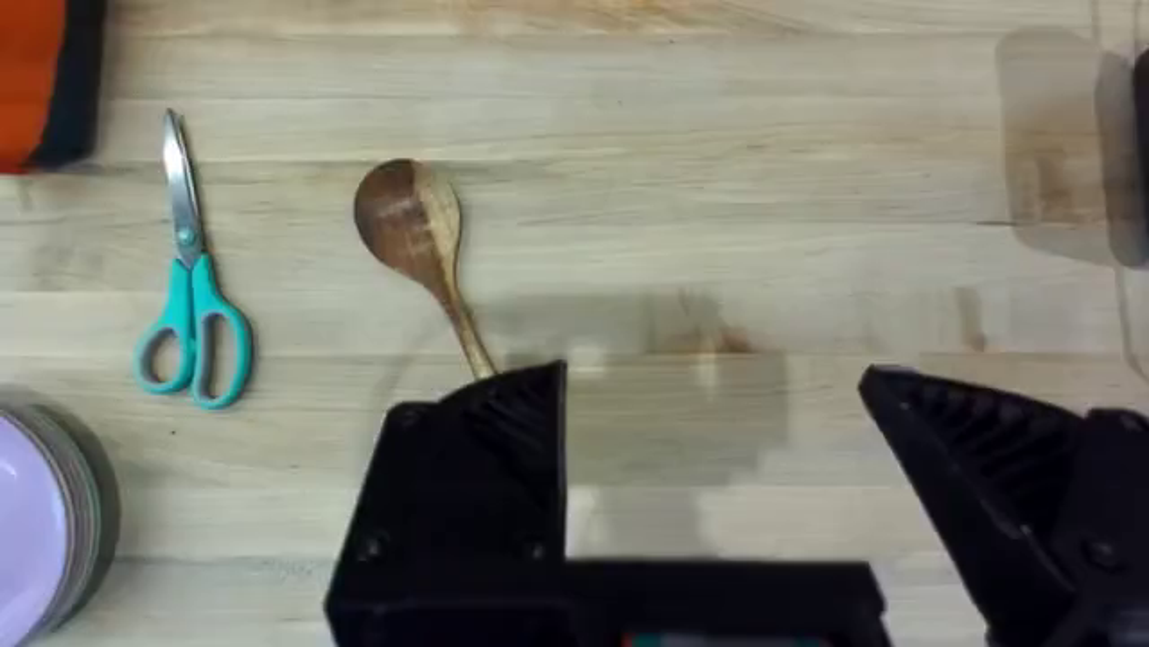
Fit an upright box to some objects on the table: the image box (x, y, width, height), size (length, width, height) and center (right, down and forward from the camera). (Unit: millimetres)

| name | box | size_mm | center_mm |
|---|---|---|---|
| wooden spoon | [354, 160, 142, 219] | [154, 67, 19] | [-104, -34, 450] |

